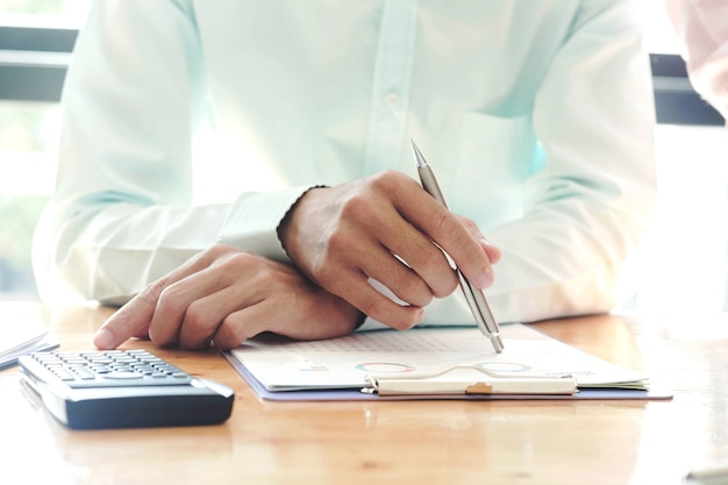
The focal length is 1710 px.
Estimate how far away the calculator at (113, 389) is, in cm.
80.7
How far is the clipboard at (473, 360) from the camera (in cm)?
92.4
